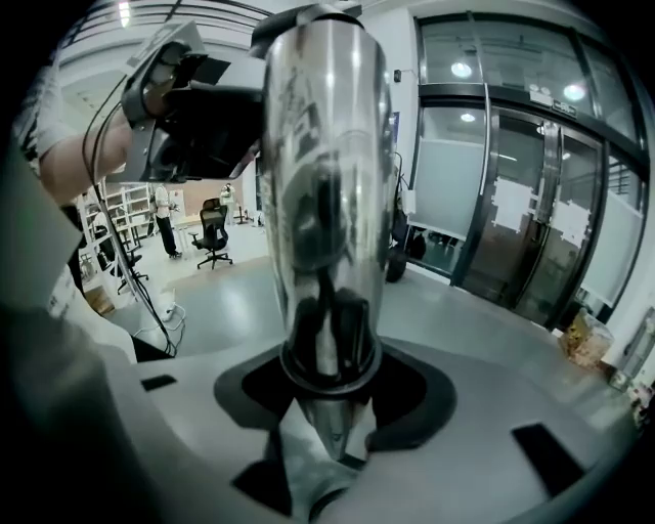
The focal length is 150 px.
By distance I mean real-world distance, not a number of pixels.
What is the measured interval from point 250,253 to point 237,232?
6.585 ft

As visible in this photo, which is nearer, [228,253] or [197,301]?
[197,301]

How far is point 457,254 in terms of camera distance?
1.846m

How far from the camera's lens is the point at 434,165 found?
1.729 m

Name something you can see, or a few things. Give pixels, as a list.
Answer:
- shiny wand tube (324, 206)

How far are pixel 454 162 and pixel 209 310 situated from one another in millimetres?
3372

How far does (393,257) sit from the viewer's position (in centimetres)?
181.3

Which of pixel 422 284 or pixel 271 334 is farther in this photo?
pixel 422 284

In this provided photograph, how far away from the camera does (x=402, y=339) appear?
1.105 metres

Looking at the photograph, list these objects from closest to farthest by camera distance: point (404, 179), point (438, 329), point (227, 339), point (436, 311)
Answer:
point (227, 339)
point (438, 329)
point (436, 311)
point (404, 179)

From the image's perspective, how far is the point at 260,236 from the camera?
408.4 cm

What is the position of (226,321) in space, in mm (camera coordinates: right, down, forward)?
(-935, 553, 1156)

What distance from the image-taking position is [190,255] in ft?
8.801

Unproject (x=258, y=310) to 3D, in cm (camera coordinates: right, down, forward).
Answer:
(-69.3, 48.0, 132.7)

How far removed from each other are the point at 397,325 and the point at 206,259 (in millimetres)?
3422

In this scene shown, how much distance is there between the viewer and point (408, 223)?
224.9 cm

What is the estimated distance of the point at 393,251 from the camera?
72.25 inches

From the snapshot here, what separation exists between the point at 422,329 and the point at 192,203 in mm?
7897
